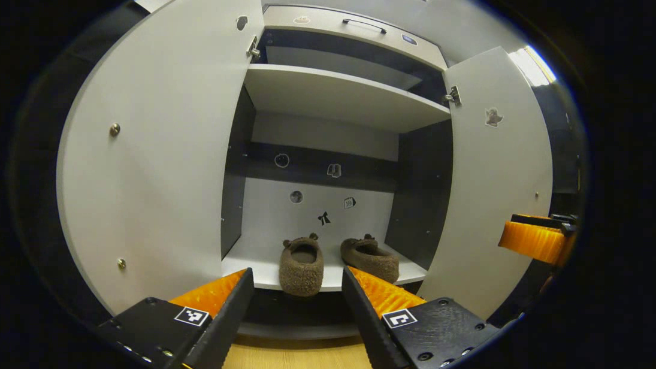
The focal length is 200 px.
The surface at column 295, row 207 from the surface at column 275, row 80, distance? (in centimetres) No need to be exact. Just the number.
39
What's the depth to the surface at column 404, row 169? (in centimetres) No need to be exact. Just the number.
59
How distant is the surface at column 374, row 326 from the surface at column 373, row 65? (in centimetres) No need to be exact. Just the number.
62
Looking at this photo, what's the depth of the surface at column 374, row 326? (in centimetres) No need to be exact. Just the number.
7
